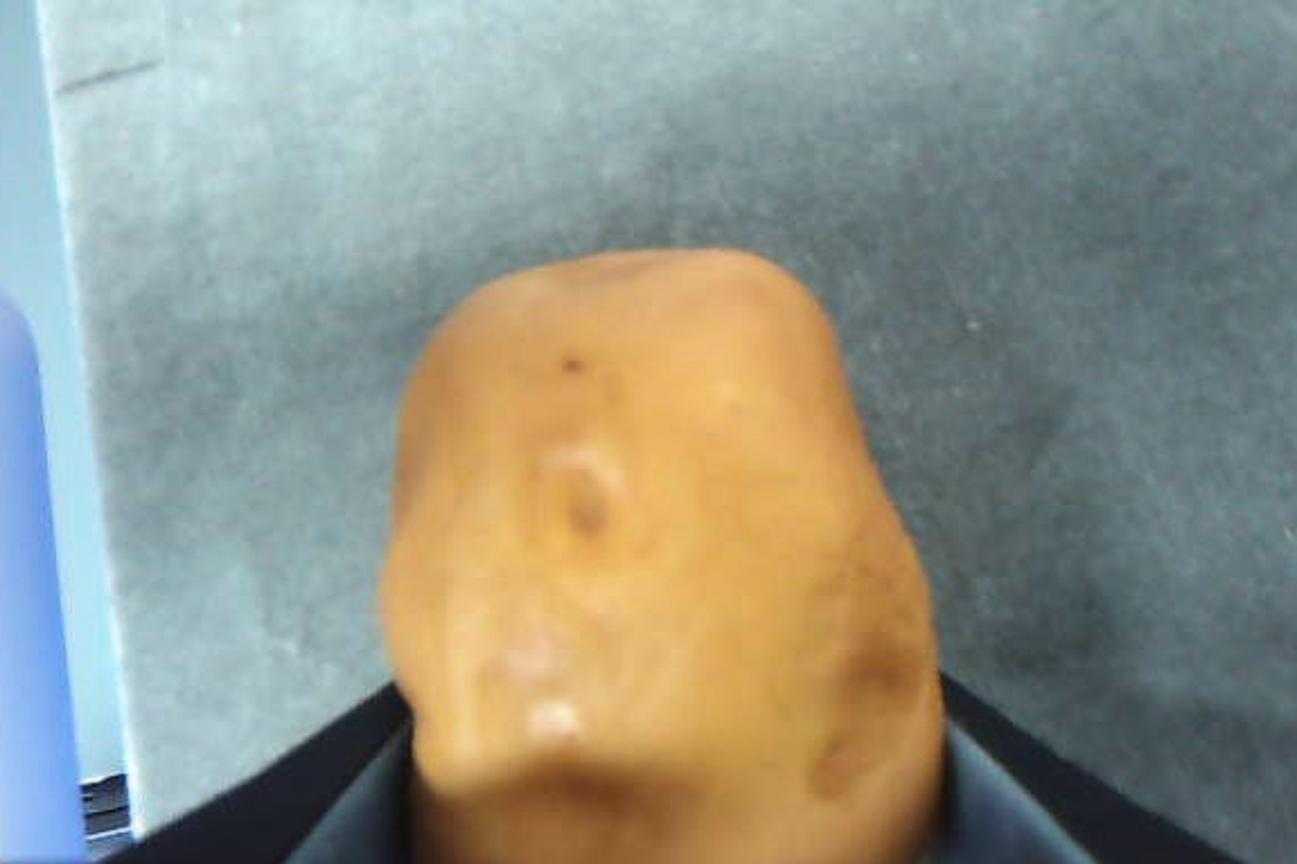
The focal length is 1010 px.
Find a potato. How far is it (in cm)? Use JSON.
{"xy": [659, 644], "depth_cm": 8.6}
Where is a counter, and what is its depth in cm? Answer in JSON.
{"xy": [1077, 285], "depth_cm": 15.3}
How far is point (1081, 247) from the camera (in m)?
0.153
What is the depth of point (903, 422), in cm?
15.3
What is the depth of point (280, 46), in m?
0.181
